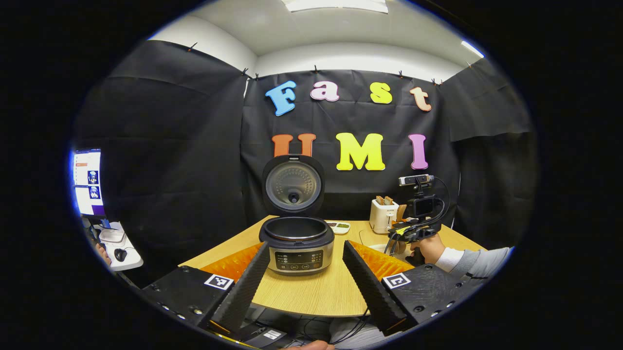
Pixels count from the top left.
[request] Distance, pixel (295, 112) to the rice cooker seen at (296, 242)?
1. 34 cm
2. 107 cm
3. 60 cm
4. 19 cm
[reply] 2.
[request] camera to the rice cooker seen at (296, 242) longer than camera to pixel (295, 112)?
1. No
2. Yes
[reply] 1.
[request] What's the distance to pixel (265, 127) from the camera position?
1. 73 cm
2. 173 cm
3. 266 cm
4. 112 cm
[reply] 4.
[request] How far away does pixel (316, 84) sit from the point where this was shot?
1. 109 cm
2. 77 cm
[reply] 1.
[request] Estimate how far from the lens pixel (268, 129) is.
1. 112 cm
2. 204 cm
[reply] 1.
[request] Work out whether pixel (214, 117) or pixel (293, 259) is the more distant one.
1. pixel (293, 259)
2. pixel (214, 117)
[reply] 2.
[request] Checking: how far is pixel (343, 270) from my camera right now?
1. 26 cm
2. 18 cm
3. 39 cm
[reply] 3.
